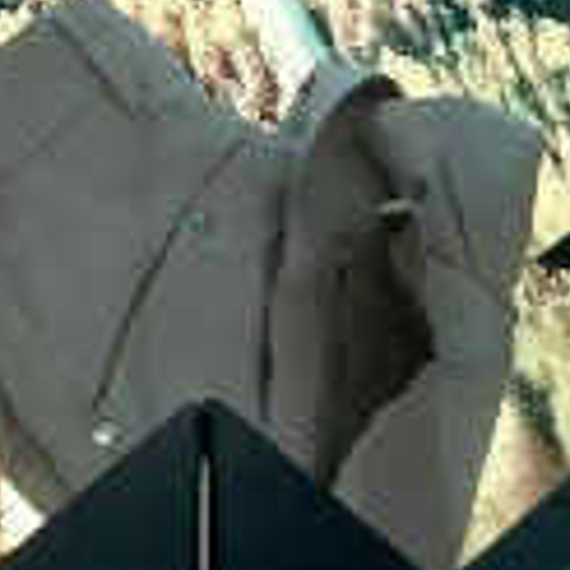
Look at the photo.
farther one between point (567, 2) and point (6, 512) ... point (567, 2)
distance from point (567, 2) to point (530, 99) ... 8.4 cm
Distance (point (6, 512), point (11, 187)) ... 12.4 cm
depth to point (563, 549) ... 55.4 cm
